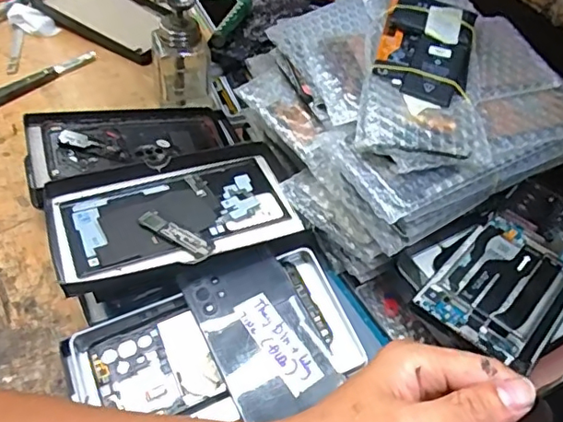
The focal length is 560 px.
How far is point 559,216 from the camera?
1.317 ft

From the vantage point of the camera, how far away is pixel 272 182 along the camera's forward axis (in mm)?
464

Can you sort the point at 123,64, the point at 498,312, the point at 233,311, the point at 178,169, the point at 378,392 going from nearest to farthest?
the point at 378,392 < the point at 498,312 < the point at 233,311 < the point at 178,169 < the point at 123,64

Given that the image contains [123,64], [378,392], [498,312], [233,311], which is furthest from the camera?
[123,64]

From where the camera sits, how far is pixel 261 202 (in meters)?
0.439

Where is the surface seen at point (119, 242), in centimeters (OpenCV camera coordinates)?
(-11.7, 2.3, 40.2)

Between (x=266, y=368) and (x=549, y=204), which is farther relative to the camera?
(x=549, y=204)

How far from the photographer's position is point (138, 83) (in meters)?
0.614

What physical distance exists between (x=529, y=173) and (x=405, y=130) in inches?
4.75

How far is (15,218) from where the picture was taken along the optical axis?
1.549ft

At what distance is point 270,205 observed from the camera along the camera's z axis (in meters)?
0.438

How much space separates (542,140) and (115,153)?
34.6 cm

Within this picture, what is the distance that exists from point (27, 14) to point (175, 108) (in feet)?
0.841

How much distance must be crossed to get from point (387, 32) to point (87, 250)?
0.867ft

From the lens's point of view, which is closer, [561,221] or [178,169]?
[561,221]

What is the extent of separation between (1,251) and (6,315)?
0.062 metres

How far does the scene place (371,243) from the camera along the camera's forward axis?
399 mm

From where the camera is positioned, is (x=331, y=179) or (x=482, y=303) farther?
(x=331, y=179)

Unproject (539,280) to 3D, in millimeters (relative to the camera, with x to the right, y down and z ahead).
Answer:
(166, 45, 357)

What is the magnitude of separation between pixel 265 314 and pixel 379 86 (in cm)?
17.2

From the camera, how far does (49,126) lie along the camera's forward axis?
499mm

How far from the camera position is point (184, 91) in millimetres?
560

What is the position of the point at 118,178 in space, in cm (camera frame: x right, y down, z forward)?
(-12.9, -2.6, 44.5)
